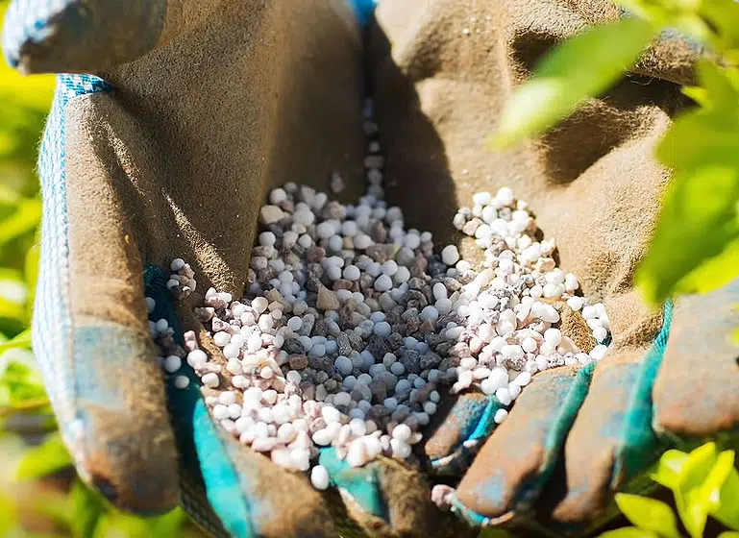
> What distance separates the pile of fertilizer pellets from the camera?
Around 28.0 cm.
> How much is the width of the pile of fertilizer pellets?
Around 9.3 cm.
